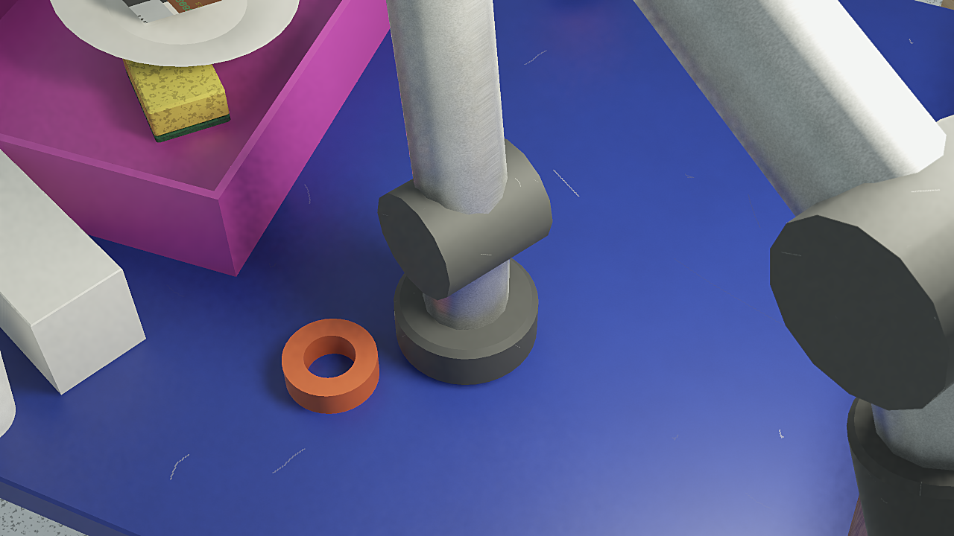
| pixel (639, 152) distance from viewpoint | 916 mm. |
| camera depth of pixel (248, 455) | 755 mm. |
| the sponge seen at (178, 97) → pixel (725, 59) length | 579 mm. |
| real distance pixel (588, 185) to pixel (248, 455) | 307 mm. |
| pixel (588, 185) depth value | 895 mm. |
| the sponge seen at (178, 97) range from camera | 904 mm. |
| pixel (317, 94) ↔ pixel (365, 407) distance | 244 mm. |
